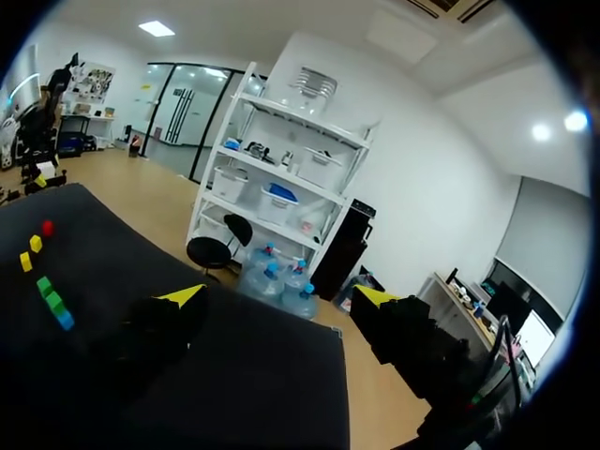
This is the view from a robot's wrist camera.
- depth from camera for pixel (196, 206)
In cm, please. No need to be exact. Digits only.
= 162
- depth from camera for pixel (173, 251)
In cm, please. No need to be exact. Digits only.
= 161
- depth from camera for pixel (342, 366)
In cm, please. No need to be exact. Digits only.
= 37
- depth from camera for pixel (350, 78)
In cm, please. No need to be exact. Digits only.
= 156
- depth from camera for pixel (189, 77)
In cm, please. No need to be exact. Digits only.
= 289
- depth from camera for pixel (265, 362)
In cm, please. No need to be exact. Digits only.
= 33
